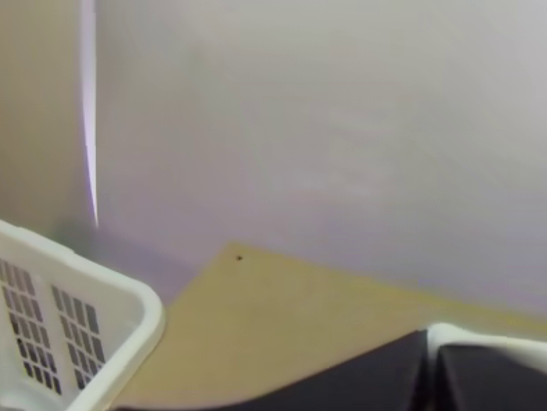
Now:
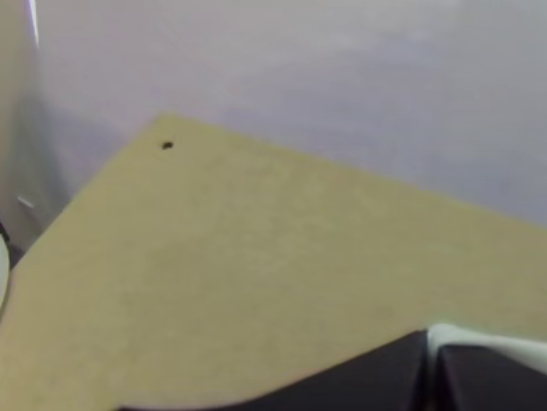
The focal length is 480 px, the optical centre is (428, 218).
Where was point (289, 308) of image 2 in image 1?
[316, 325]
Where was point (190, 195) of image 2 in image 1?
[260, 281]
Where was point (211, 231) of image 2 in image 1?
[275, 297]
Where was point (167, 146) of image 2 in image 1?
[239, 259]
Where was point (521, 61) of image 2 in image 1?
[426, 211]
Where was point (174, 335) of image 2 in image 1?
[265, 335]
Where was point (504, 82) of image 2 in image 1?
[418, 223]
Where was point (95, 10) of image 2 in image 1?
[156, 168]
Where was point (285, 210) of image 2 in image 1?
[309, 288]
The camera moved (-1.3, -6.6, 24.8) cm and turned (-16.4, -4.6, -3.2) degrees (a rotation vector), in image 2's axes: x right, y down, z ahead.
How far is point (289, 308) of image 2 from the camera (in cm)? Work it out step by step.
In image 1: (316, 325)
Lens distortion: too large to triangulate
Depth by eye ≈ 18.1 cm
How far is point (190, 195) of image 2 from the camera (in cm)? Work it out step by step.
In image 1: (260, 281)
Lens distortion: too large to triangulate
Depth by eye ≈ 21.2 cm
